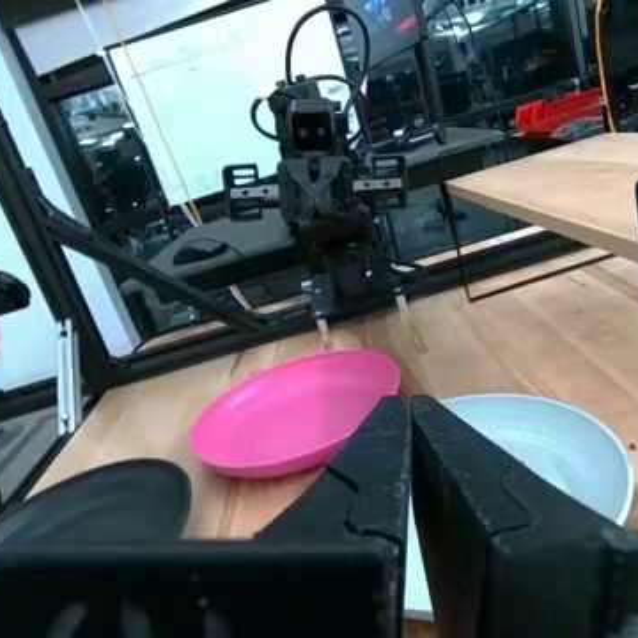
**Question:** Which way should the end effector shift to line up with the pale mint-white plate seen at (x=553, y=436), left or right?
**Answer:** Hmm, right.

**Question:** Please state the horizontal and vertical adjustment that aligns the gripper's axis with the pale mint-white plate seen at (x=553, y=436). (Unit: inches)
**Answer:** You'd move 4.8 inches to the right and 6.0 inches down.

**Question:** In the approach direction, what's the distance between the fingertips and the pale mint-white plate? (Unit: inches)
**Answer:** Around 9.3 inches to go.

